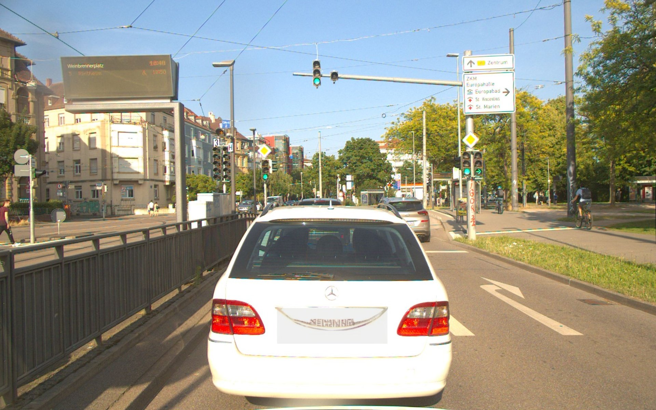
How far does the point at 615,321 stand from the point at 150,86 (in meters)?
7.29

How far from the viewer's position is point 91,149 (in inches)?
2920

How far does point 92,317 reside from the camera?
4764mm

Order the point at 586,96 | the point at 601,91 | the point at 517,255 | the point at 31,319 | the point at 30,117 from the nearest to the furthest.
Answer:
the point at 31,319
the point at 517,255
the point at 586,96
the point at 601,91
the point at 30,117

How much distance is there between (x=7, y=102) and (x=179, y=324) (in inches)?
2076

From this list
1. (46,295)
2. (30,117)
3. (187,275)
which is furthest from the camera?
(30,117)

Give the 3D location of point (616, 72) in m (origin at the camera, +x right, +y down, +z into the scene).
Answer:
(13.14, -5.69, 25.56)

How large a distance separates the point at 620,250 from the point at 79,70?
1261 cm

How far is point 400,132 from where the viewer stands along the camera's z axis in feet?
228

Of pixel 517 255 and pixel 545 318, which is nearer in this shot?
pixel 545 318

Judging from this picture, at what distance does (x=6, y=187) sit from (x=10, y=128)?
10.5 meters

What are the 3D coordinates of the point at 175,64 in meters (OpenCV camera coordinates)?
(-2.47, -2.05, 8.64)

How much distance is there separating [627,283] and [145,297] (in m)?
7.76

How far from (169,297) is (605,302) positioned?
6.62 meters

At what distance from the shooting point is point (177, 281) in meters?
7.61

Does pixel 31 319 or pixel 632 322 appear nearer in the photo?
pixel 31 319

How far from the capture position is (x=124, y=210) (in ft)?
235

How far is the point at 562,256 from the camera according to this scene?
1339cm

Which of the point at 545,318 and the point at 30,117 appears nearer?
the point at 545,318

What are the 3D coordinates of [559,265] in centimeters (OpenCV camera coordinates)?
(489, 132, 1194)

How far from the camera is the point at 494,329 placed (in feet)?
21.9

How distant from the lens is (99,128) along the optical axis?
73.5 meters

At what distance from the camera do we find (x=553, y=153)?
66370mm
